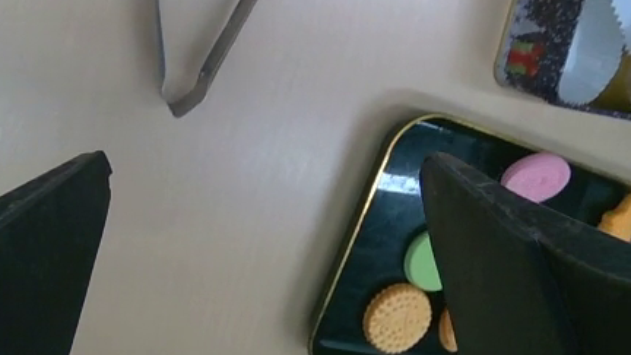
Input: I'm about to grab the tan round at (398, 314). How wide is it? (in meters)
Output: approximately 0.047 meters
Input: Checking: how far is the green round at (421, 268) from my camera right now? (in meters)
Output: approximately 0.371 meters
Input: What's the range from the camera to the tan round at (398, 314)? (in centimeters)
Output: approximately 37.0 centimeters
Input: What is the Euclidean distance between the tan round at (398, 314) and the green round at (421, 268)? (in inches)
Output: approximately 1.3 inches
